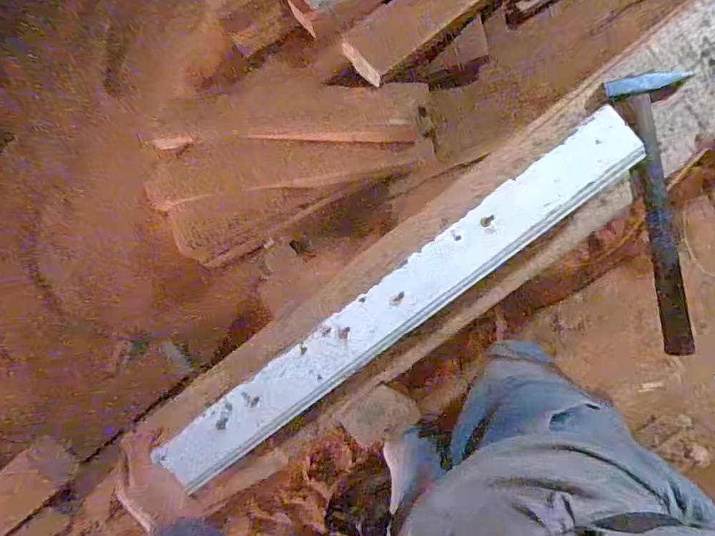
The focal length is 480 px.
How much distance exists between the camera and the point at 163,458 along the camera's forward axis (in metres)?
0.489

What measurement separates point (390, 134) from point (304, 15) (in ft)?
0.958

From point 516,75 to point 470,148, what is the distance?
0.207m

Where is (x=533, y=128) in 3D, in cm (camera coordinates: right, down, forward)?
(20.6, -16.3, 55.3)

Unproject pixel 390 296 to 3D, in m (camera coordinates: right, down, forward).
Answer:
(0.032, 0.027, 0.453)

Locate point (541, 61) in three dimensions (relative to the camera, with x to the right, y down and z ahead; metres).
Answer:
(0.426, -0.479, 1.096)

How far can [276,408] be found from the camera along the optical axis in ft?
1.552

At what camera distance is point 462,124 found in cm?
104.7

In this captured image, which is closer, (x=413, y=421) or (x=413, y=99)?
(x=413, y=421)

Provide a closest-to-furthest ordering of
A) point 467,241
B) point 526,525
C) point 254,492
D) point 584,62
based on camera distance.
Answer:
1. point 526,525
2. point 467,241
3. point 254,492
4. point 584,62

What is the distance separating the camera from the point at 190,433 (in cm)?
48.5

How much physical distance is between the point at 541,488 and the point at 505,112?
0.917m

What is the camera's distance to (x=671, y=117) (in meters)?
0.512

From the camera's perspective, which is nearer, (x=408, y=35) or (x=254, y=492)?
(x=254, y=492)

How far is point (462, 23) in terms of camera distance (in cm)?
102.0

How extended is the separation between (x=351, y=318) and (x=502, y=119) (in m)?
0.820

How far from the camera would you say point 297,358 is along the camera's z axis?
46.8 centimetres

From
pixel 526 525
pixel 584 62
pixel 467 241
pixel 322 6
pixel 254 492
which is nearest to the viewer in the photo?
pixel 526 525

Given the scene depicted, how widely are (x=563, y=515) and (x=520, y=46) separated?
3.369 ft

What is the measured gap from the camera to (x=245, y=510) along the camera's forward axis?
53.6 centimetres

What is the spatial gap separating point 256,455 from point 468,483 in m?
0.259

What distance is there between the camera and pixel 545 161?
1.431ft

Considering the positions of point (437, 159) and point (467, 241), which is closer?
point (467, 241)
